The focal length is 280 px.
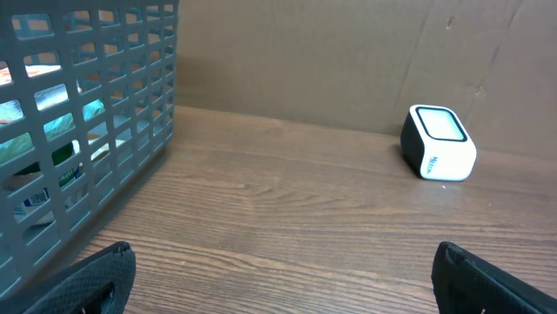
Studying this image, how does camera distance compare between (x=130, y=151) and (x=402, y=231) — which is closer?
(x=130, y=151)

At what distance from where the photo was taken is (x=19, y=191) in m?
0.18

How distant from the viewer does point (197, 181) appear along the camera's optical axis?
40.3cm

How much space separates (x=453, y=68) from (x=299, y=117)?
12.39 inches

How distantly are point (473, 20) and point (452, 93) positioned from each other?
0.434 ft

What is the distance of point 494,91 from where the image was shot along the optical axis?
21.52 inches

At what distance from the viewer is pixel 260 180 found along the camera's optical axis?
423mm

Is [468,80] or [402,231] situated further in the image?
[468,80]

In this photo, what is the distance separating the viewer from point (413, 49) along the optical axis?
531 millimetres

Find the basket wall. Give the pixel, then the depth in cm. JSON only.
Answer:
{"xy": [130, 131], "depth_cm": 30.1}

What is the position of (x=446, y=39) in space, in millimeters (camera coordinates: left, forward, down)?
(-308, 515, -217)

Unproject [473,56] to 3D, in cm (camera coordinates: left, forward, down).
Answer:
(-36.1, 52.2, -18.9)

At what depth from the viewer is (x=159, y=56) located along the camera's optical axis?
345mm

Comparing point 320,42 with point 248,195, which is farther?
point 320,42

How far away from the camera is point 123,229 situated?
1.030ft

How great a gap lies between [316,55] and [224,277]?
449mm

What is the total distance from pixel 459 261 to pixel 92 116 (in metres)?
0.28

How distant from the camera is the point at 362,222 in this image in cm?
36.4

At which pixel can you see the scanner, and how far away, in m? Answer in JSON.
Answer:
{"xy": [439, 142], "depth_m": 0.451}
